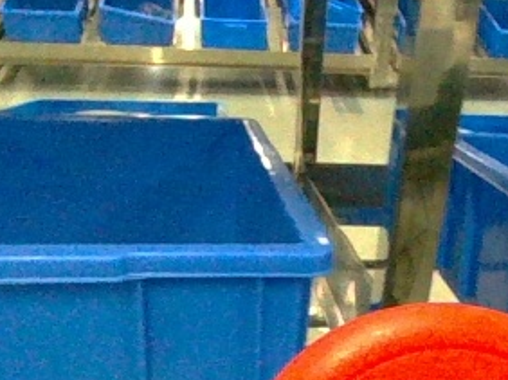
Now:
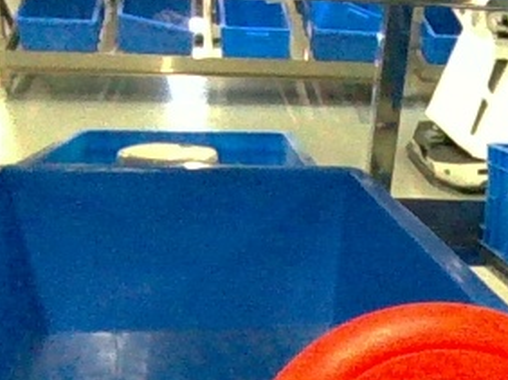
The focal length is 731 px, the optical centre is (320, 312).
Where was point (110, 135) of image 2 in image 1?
[61, 104]
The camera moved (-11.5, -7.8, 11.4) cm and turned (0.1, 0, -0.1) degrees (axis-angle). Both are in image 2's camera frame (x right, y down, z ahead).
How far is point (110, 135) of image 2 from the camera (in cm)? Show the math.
In image 1: (61, 104)
Lens distortion: small
Without the rotation = (61, 104) rotated by (-0.1, 0, 0.1) degrees = (61, 105)
Shift in x = 61 - 110 = -49 px
Pixels from centre = 61 - 320 = -259 px
Depth = (focal length * move right - pixels from centre * move ahead) / shift = (731 * (-11.5) - (-259) * 11.4) / (-49) = (-8406.5 - (-2952.6)) / (-49) = -5453.9 / (-49) = 111.3 cm
